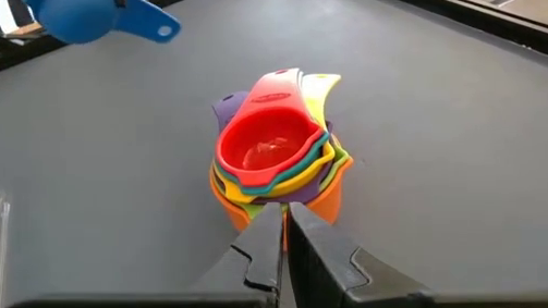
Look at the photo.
how far between the surface at (412, 159) and the surface at (216, 93)
In cm, please. Leave out the unit.
Answer:
20.5
What depth does the camera see the surface at (203, 111) at, in cm? Leave out the unit.
Answer:
35.3
Find the real distance, not the image one, between the surface at (244, 244) and the surface at (447, 157). In cm, please. Leave out the unit.
Answer:
22.4
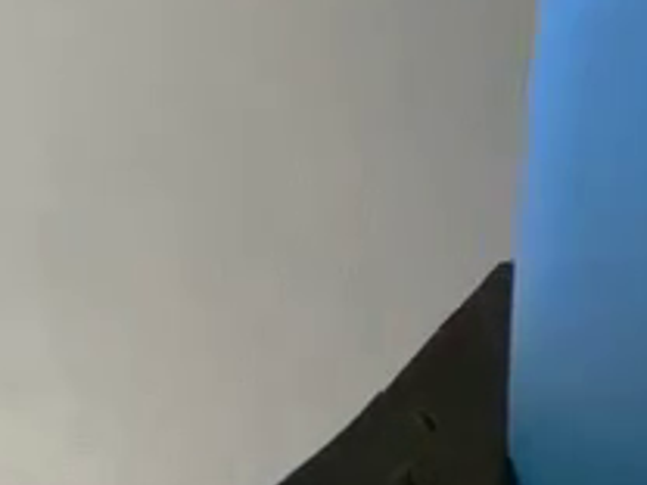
how far between the surface at (228, 129) and the surface at (54, 390)
In cm, please. Leave out the unit.
Answer:
6.4
What depth does the camera see the surface at (54, 390) at, in cm? Leave out the unit.
Answer:
19.1
Find the real distance, not the image one, between the surface at (129, 433) and the surface at (443, 272). In cm, please. Leave out the unit.
Answer:
7.0
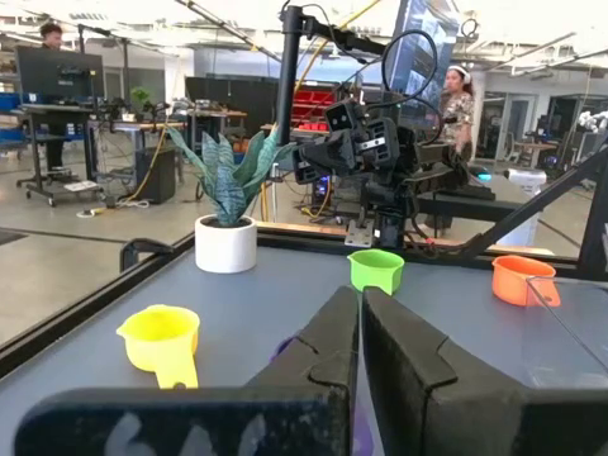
how far between the surface at (475, 383) and the surface at (90, 242)
In cm, please. Leave out the unit.
Answer:
364.1
What depth does the camera see the surface at (468, 260) at, in cm? Leave out the unit.
Answer:
74.4
Find the real distance, not the image one, between the surface at (468, 260) and the surface at (70, 94). In cm, please. Leave out the unit.
Answer:
437.3
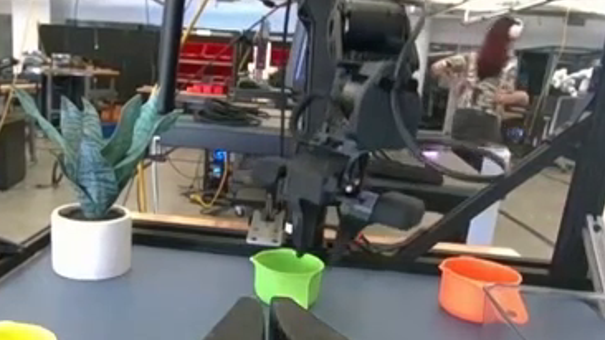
how far between the surface at (450, 5) and the surface at (523, 63)
In cm, please. Leave out the unit.
Answer:
70.7
What depth does the camera see the surface at (523, 63) at, in cm? Leave out the unit.
Answer:
445.8
Find the real distance, not the image one, between the surface at (146, 314) and the surface at (2, 258). In cm, please. Leave out the unit.
Answer:
21.3
